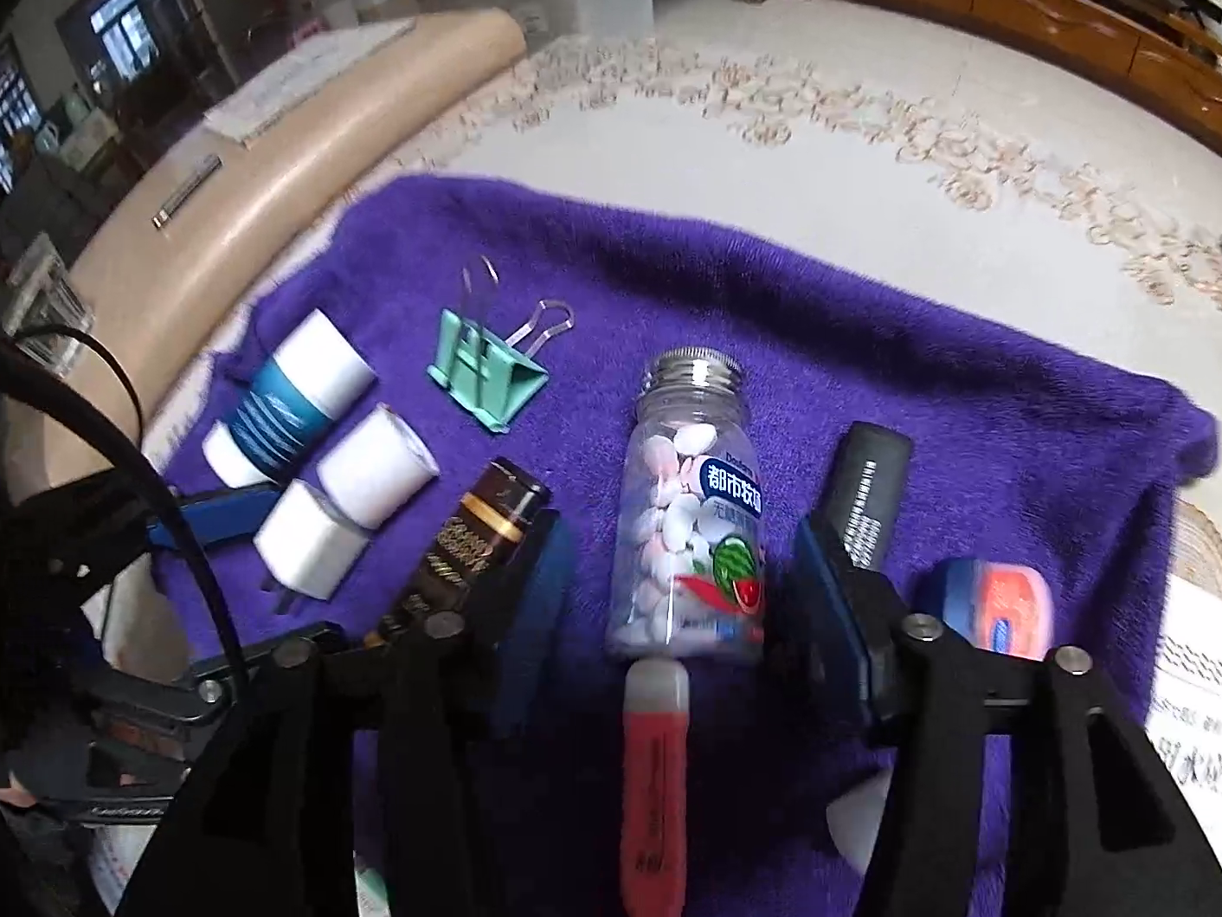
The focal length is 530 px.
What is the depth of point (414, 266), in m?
0.211
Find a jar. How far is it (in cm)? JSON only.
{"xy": [689, 557], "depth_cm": 12.3}
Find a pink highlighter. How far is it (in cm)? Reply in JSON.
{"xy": [655, 686], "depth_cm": 11.5}
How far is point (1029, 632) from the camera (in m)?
0.103
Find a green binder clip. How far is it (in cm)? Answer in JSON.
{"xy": [482, 370], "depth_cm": 16.7}
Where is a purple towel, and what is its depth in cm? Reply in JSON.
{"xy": [1050, 460], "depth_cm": 13.4}
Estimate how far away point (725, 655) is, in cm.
11.8
